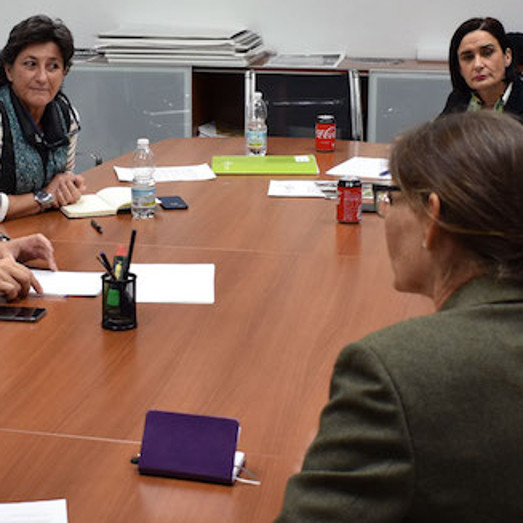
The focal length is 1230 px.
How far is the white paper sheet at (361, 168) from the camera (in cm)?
441.4
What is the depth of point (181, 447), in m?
1.894
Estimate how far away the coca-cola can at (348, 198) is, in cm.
360.9
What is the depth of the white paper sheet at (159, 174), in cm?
444.5
